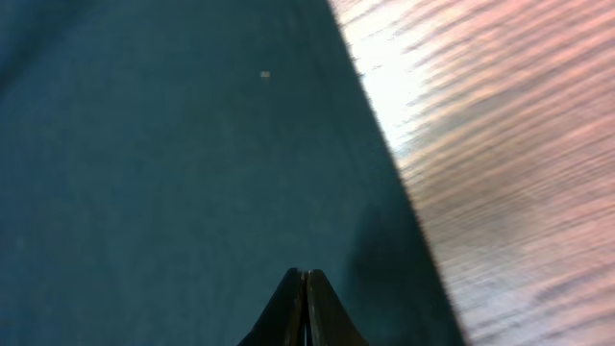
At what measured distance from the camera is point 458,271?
0.522 feet

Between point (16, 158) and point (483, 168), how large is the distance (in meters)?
0.329

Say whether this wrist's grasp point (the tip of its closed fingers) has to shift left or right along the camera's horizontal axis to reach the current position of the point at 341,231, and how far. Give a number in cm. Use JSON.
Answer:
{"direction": "right", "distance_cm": 2.1}

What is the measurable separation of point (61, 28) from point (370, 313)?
0.281 m

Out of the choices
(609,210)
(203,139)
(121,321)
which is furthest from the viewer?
(121,321)

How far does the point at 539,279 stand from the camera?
0.149 meters

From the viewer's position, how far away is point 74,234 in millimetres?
234

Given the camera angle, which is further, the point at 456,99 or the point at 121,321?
the point at 121,321

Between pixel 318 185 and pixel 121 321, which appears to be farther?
pixel 121 321

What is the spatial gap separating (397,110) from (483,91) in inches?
1.60

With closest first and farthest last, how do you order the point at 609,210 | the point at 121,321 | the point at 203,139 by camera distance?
the point at 609,210 < the point at 203,139 < the point at 121,321

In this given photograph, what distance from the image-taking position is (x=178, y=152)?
0.201m

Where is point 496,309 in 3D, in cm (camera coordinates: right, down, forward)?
(9.7, 7.0, 15.6)

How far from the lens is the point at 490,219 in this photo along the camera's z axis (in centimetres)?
15.3

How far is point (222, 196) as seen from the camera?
0.194m

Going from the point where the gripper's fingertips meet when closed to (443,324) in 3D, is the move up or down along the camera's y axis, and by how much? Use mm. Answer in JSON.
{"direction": "down", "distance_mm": 46}

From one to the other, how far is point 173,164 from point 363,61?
0.134 meters

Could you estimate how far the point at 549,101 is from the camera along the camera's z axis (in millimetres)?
141

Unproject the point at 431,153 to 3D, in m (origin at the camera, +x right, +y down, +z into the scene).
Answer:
(0.064, -0.009, 0.158)

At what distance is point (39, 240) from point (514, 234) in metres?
0.328

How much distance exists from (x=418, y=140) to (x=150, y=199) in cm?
17.4

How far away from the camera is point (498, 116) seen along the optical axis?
0.148m

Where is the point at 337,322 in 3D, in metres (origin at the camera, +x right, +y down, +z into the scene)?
(0.007, 0.030, 0.061)

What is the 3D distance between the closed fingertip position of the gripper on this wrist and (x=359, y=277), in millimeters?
88

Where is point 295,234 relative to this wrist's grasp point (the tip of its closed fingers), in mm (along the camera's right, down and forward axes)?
(-5, 2, 88)

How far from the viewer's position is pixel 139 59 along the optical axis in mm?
203

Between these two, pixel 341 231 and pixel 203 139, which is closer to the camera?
pixel 341 231
